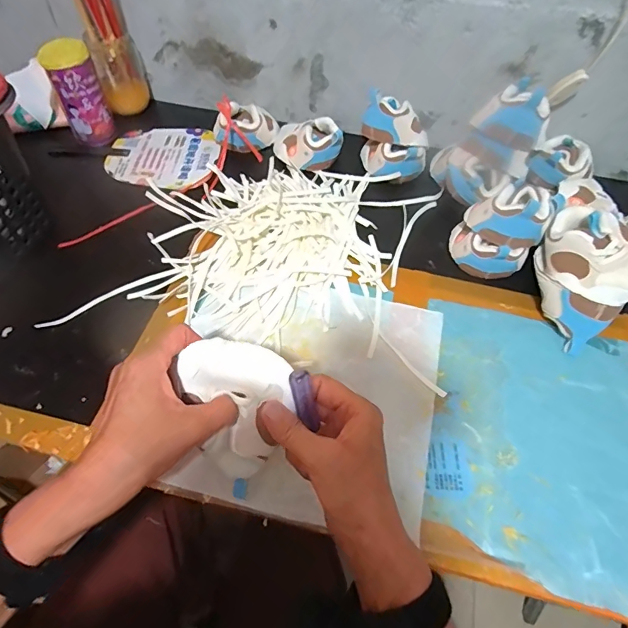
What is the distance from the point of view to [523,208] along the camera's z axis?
0.467 m

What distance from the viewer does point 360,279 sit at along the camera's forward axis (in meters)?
0.520

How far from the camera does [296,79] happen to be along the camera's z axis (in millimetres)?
681

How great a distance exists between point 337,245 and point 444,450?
26.6cm

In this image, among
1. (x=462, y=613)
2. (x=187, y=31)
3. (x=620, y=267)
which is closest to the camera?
(x=620, y=267)

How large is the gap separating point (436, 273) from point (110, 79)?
0.610 metres

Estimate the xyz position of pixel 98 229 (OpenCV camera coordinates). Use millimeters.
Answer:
(-286, -112, 568)

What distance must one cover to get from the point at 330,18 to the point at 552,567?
0.695 m

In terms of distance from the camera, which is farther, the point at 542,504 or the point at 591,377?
the point at 591,377

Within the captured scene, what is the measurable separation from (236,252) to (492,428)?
1.142ft

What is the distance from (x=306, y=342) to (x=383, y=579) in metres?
0.252

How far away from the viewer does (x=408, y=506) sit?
1.227 feet

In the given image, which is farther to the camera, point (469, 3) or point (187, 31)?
point (187, 31)

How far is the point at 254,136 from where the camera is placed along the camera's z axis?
2.166 feet

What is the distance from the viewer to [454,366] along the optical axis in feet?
1.503

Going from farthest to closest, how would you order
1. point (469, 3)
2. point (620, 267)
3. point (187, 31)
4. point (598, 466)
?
point (187, 31) > point (469, 3) > point (620, 267) > point (598, 466)

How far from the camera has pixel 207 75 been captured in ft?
2.325

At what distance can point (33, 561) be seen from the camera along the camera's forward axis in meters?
0.257

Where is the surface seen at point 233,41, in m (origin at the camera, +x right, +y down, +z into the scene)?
(-0.123, -0.418, 0.657)

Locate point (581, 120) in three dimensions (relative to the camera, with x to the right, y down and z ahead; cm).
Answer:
(39.0, -28.2, 62.4)

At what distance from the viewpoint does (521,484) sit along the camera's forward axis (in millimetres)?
388

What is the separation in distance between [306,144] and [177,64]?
0.918 ft

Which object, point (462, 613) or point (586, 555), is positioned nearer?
point (586, 555)
